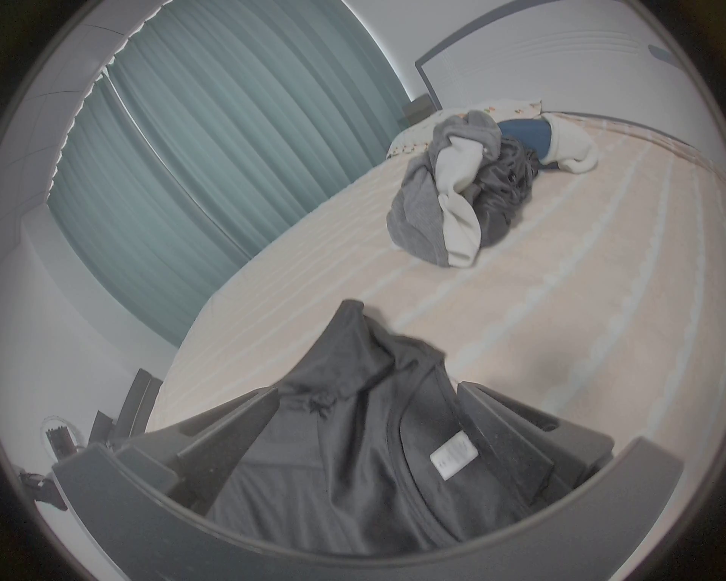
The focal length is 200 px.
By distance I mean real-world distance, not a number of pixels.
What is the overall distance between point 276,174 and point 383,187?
983 millimetres

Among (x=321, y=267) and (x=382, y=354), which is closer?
(x=382, y=354)

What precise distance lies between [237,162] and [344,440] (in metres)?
1.597

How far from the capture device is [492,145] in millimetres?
172

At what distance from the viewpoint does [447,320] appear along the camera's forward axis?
18.8 centimetres

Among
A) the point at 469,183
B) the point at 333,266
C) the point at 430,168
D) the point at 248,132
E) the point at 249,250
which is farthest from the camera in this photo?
the point at 249,250

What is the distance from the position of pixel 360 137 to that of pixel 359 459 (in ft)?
5.279

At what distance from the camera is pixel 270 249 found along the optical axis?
3.181 feet

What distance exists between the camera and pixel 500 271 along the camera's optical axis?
188 mm

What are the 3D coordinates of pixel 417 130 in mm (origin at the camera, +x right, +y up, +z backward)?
(243, 701, -695)

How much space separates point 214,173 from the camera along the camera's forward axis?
1042 millimetres

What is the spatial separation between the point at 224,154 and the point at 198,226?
585 millimetres

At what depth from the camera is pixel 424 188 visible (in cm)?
23.8

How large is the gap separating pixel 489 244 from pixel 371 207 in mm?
387

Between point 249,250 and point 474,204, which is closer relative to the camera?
point 474,204

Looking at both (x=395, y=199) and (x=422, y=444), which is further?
(x=395, y=199)

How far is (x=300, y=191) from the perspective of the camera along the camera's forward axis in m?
1.284

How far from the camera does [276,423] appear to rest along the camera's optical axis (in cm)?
19.9

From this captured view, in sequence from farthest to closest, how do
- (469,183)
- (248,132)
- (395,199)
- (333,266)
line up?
1. (248,132)
2. (333,266)
3. (395,199)
4. (469,183)

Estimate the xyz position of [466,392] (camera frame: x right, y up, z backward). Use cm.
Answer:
(4.9, -4.8, -8.0)

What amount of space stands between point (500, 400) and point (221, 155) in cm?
168.7

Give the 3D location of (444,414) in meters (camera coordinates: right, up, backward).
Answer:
(0.064, -0.096, -0.130)

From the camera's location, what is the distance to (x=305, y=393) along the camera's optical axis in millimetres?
199
